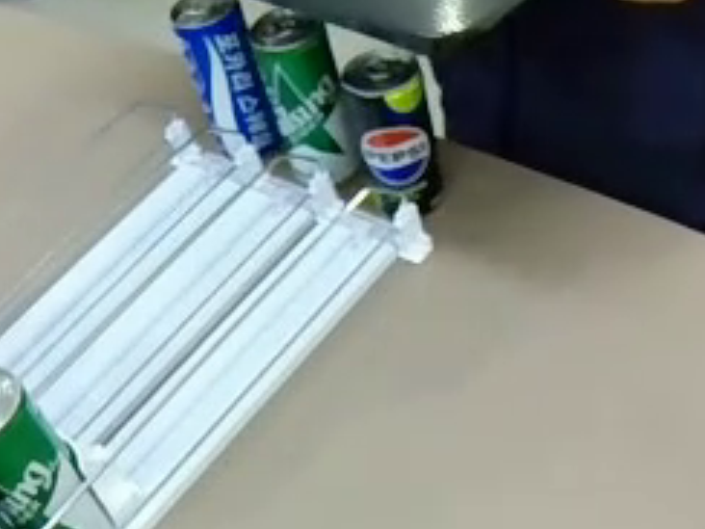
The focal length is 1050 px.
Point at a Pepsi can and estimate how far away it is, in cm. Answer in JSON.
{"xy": [382, 85], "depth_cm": 63.8}
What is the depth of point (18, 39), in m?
1.033
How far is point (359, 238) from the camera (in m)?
0.712
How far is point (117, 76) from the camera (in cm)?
93.0
